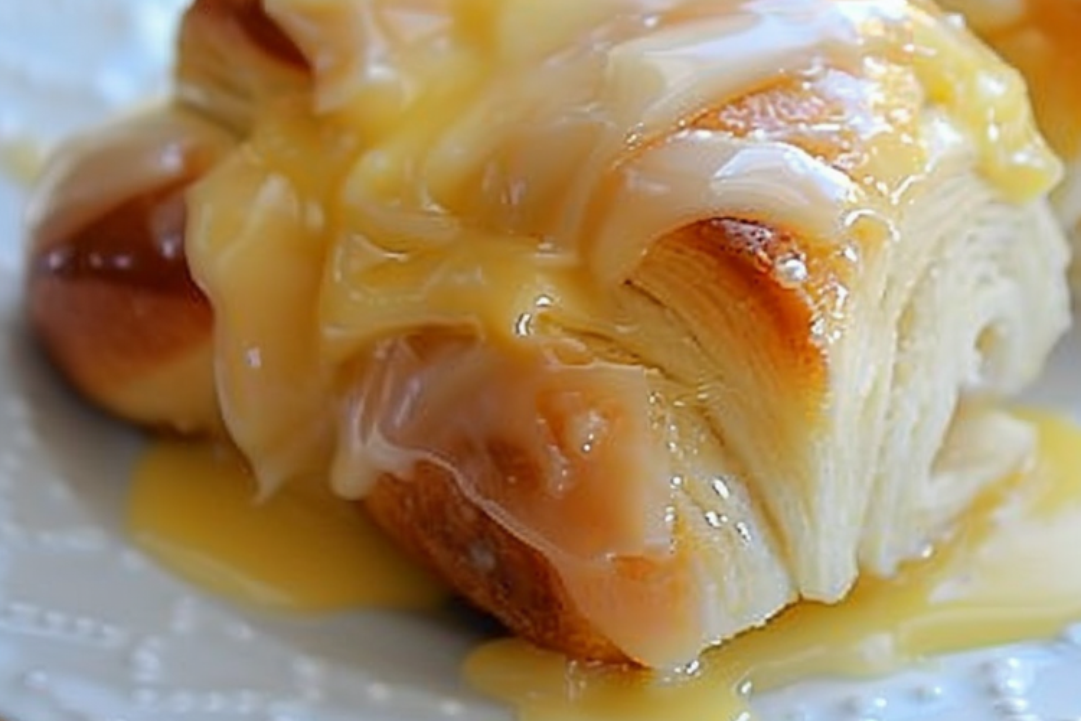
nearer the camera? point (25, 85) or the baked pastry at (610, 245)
baked pastry at (610, 245)
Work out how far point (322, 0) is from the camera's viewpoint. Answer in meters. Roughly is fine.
0.45
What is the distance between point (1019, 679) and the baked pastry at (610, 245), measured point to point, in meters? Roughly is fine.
0.06
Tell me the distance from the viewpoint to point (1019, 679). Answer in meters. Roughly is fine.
0.41
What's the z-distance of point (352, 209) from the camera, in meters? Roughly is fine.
0.43
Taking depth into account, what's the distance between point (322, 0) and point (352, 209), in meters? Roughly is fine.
0.03
